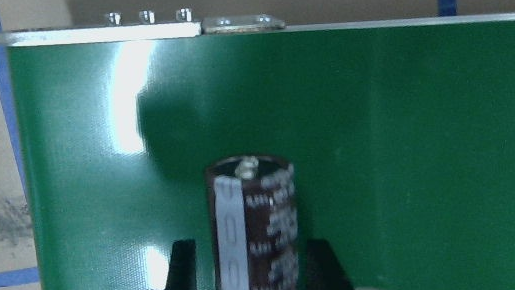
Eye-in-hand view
<question>What's the depth to the capacitor at (249, 187)?</question>
<answer>approx. 15.4 centimetres</answer>
<question>If I want the fingers aimed exactly at the capacitor at (249, 187), how do I shift them without going forward?</question>
<answer>0.1 centimetres to the left / 3.0 centimetres up</answer>
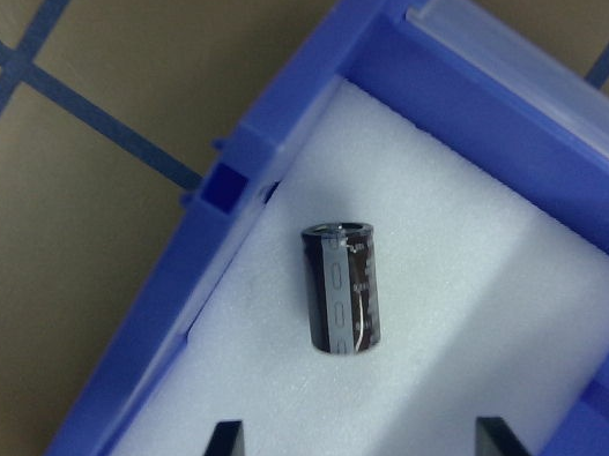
<question>What's the depth to the capacitor at (340, 249)?</question>
<answer>approx. 22.4 centimetres</answer>
<question>If I want the fingers aimed exactly at the capacitor at (340, 249), how do I shift them without going forward?</question>
<answer>0.3 centimetres to the left / 5.0 centimetres up</answer>
